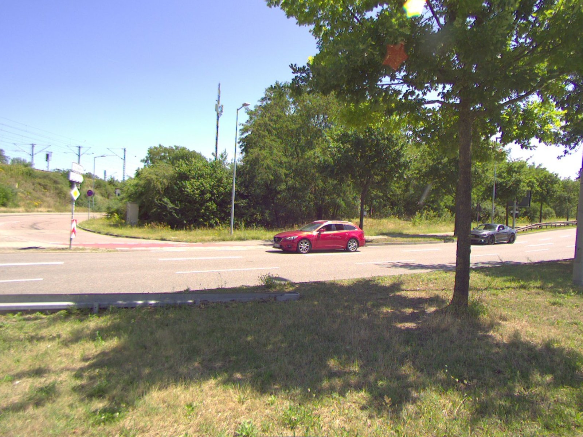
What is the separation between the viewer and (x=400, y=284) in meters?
7.36

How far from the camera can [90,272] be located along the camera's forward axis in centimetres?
893

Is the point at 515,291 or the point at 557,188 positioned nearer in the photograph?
the point at 515,291

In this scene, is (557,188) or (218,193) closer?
(218,193)

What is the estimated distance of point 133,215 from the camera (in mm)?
31149

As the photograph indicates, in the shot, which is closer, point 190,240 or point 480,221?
point 190,240

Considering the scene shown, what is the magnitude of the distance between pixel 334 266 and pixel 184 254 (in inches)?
228

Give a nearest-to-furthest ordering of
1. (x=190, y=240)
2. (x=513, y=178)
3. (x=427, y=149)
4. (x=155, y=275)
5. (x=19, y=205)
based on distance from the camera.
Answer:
(x=427, y=149) < (x=155, y=275) < (x=190, y=240) < (x=513, y=178) < (x=19, y=205)

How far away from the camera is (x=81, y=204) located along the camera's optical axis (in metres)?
54.9

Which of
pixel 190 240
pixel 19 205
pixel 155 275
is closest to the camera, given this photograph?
pixel 155 275

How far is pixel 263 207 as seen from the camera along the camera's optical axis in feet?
99.1

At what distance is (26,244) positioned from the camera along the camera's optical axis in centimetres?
1525

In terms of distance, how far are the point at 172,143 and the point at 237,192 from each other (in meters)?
22.4

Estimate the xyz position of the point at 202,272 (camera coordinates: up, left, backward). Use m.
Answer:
(-1.33, 2.26, -9.16)

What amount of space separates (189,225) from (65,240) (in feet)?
34.3

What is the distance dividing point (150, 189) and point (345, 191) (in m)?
16.1

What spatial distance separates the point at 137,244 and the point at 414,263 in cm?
1276

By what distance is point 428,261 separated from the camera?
1234 cm

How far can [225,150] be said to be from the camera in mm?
48309

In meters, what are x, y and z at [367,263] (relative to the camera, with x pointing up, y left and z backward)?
(-1.41, -2.49, -11.72)

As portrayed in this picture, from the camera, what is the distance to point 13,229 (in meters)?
22.7

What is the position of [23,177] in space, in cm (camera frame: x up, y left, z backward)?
(583, 3929, -5328)

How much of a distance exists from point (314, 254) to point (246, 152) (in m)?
17.8
